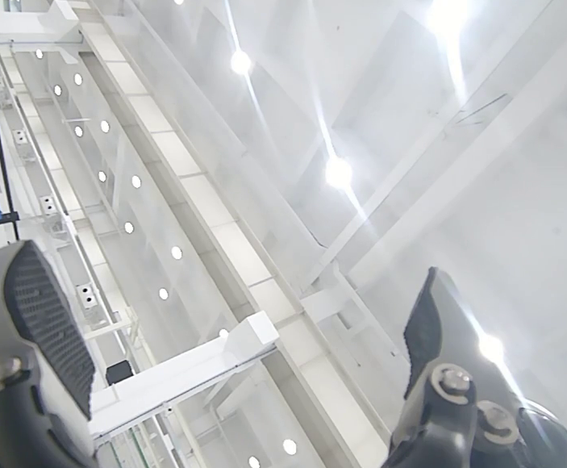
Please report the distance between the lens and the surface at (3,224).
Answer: 272.9 cm
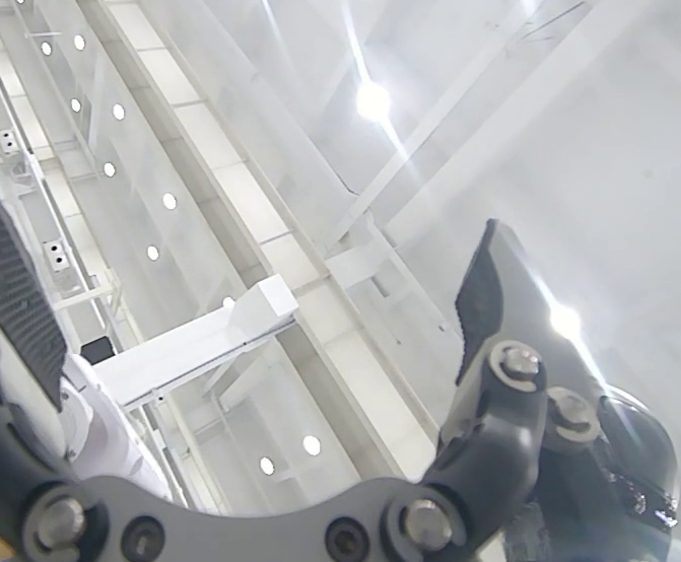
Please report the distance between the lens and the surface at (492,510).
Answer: 7.3 cm
